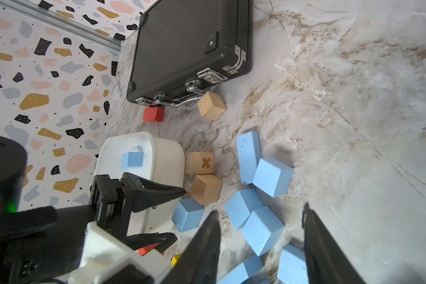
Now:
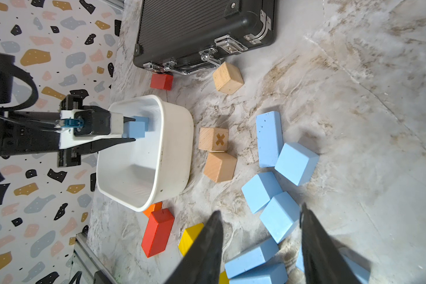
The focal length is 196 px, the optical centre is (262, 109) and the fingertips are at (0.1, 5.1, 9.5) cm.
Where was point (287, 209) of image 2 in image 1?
[265, 221]
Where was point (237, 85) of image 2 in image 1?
[220, 111]
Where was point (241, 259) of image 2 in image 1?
[226, 278]
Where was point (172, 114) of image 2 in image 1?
[162, 146]
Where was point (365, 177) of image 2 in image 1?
[332, 184]
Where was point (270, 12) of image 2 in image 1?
[244, 46]
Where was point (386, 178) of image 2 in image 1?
[349, 182]
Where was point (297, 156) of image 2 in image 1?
[270, 169]
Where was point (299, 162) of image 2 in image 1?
[272, 174]
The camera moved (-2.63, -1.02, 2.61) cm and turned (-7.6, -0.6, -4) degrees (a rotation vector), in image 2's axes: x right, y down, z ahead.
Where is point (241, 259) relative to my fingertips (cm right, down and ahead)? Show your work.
Match in image 1: (226, 278)
Lens distortion: small
Corrected for the turn = (226, 278) rotated by (7.6, 0.6, 4) degrees = (222, 234)
Shift in y = 234 - 259 = -25 px
Pixels from centre = 234 - 109 = 125 px
Depth = (focal length · move down - pixels from centre · move ahead) / shift = (196 · (-1.02) - 125 · 2.61) / (-25) = (-199.92 - 326.25) / (-25) = -526.17 / (-25) = 21.0 cm
Right of the camera ≈ -2.3 cm
Down from the camera ≈ 15.0 cm
From the fingertips = (right, down, depth) - fingertips = (-2.3, 15.0, 21.0) - (0.1, 5.1, 9.5) = (-2.4, 9.9, 11.5) cm
If I closed now, would that point be between the fingertips? no
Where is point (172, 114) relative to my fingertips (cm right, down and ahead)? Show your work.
Match in image 1: (162, 146)
Lens distortion: small
Corrected for the turn = (162, 146) rotated by (7.6, 0.6, 4) degrees = (165, 113)
Shift in x = 165 - 172 = -7 px, too small to triangulate
Estimated depth ≈ 29.6 cm
Right of the camera = (x - centre x) · depth / focal length = (172 - 262) · 29.6 / 196 = -13.6 cm
Down from the camera = (y - centre y) · depth / focal length = (114 - 109) · 29.6 / 196 = 0.8 cm
From the fingertips = (right, down, depth) - fingertips = (-13.6, 0.8, 29.6) - (0.1, 5.1, 9.5) = (-13.7, -4.3, 20.1) cm
If I closed now, would that point be between the fingertips? no
